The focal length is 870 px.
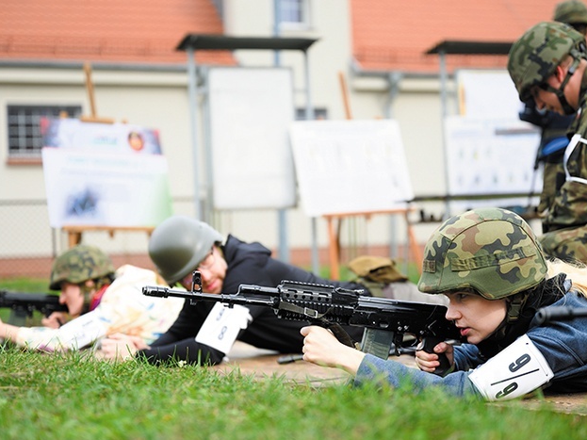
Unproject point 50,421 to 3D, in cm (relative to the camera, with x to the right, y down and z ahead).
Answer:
(-84, 70, 303)

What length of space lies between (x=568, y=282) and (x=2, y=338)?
14.5 ft

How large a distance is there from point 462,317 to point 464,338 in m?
0.23

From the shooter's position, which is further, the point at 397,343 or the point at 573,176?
the point at 573,176

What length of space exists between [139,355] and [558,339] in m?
2.42

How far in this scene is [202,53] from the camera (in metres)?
20.8

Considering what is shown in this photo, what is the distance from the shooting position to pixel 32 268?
736 inches

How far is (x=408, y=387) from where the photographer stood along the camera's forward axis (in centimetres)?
326

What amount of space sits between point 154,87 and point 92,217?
11179 millimetres

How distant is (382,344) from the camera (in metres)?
4.29

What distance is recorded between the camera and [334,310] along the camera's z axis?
13.9ft

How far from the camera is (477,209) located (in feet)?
13.2

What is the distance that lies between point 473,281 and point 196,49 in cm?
736

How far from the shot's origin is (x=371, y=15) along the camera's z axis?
75.7 feet

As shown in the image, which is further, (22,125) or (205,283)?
(22,125)

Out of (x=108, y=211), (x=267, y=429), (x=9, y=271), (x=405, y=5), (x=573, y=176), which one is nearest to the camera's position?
(x=267, y=429)

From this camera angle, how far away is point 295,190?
10664 mm

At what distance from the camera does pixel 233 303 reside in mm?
4253

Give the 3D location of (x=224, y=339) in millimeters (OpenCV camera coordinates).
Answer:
(-426, 741, 5396)

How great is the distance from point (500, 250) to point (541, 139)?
13.2 feet

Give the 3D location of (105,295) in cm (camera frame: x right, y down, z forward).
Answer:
(-138, 55, 640)

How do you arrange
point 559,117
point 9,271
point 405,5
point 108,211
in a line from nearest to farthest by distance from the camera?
point 559,117
point 108,211
point 9,271
point 405,5

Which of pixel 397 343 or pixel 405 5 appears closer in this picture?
pixel 397 343
